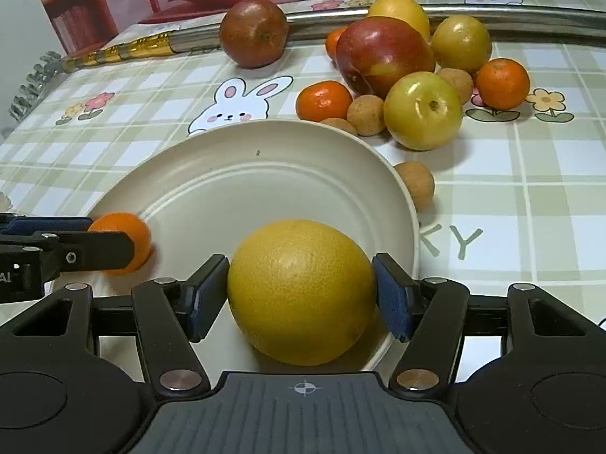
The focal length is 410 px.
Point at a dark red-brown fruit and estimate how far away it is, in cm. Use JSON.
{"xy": [254, 33], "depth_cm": 35.3}
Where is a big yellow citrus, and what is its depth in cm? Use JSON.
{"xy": [302, 290], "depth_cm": 11.2}
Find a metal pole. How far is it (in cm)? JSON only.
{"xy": [561, 17], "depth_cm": 29.1}
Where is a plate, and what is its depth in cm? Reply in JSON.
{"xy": [264, 179], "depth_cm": 25.0}
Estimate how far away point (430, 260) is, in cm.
18.8
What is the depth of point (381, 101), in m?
0.256
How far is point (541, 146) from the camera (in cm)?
22.1
